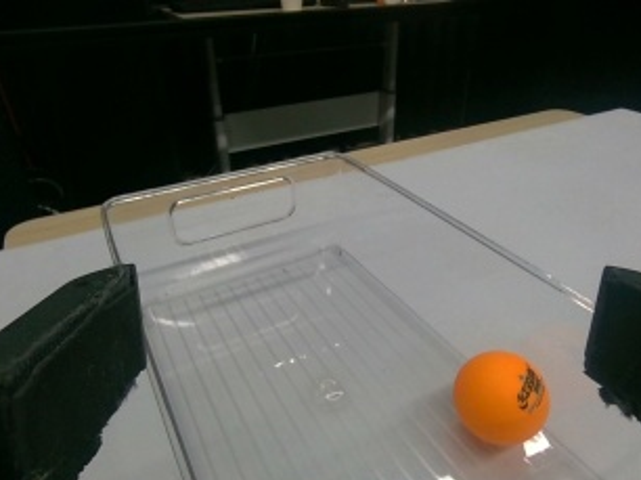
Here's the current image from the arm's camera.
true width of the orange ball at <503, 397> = 3.9 centimeters
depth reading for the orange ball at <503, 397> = 18.5 centimeters
